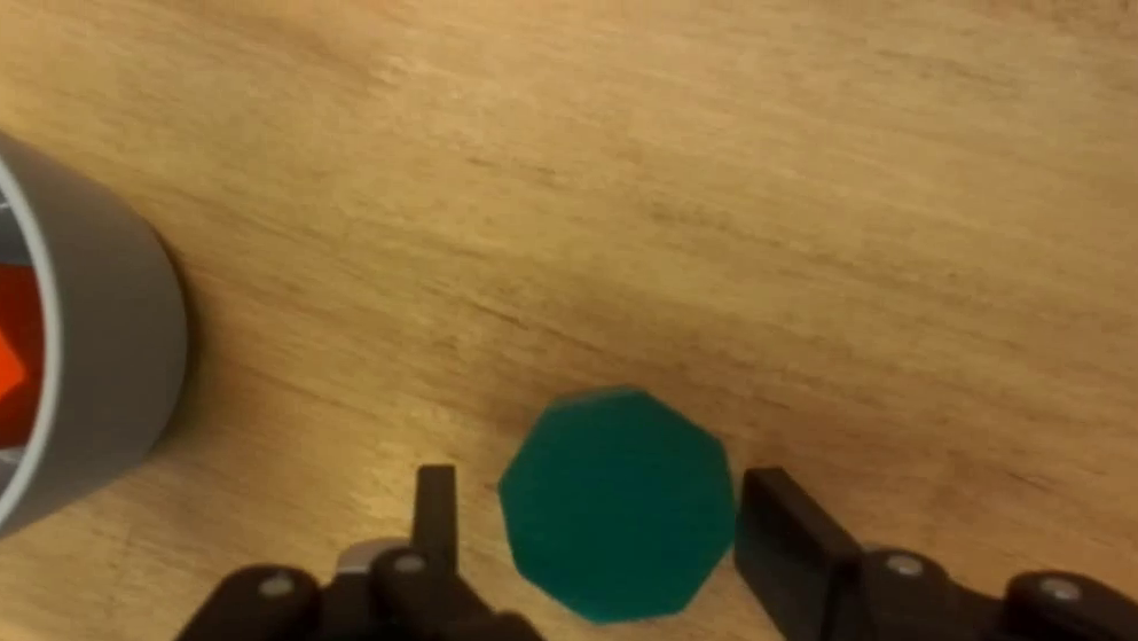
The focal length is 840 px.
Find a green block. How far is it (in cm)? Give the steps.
Pixel: (617, 479)
Endpoints: (522, 444), (713, 568)
Span in the image = sqrt((713 - 522)**2 + (568 - 444)**2) = 228 px
Actual span ~ 3.7 cm
Depth = focal length * actual span / span in the image = 840 * 3.7 / 228 = 13.6 cm
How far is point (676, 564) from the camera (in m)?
0.135
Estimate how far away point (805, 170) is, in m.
0.163
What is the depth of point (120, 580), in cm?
19.9
